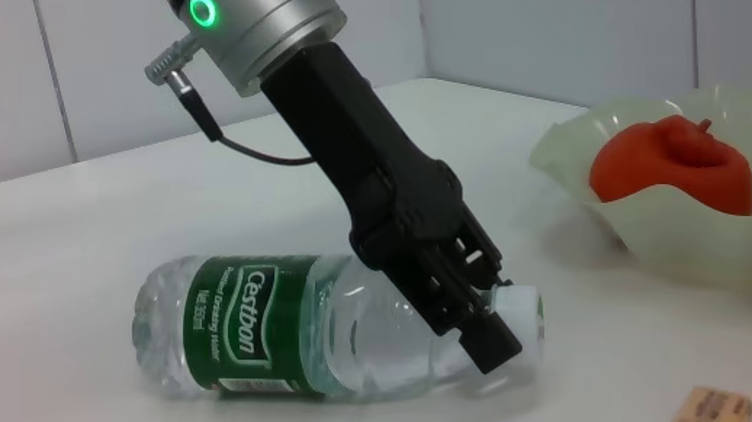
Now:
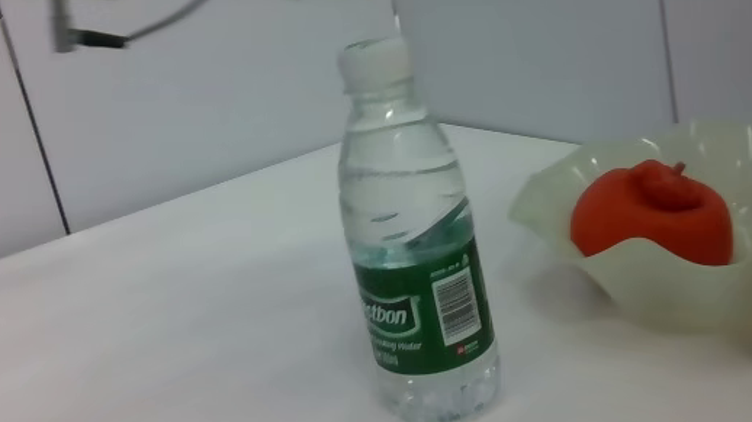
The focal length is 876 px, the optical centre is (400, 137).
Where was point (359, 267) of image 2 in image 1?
hidden
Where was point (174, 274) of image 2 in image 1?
[183, 205]
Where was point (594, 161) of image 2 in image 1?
[615, 119]
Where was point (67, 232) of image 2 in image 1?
[74, 159]
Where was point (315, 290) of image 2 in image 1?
[326, 227]
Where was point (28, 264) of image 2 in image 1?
[34, 188]
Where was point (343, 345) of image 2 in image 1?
hidden
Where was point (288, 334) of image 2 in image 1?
hidden
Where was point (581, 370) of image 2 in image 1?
[596, 314]
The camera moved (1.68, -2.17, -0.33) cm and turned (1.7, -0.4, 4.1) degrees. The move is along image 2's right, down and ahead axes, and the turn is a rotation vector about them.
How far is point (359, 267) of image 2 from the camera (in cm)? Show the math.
In image 1: hidden, so can't triangulate
Estimated depth ≈ 40.3 cm
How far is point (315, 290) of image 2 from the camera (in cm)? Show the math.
In image 1: (326, 227)
Lens distortion: small
Without the rotation = (326, 227) rotated by (-1.7, 0.4, -4.1) degrees = (339, 258)
Disparity in y = 258 - 290 = -32 px
Pixels from centre = 258 - 137 = 121 px
Depth = (focal length * move down - pixels from centre * move ahead) / disparity = (876 * (-2.17) - 121 * (-0.33)) / (-32) = (-1900.92 - (-39.93)) / (-32) = -1860.99 / (-32) = 58.2 cm
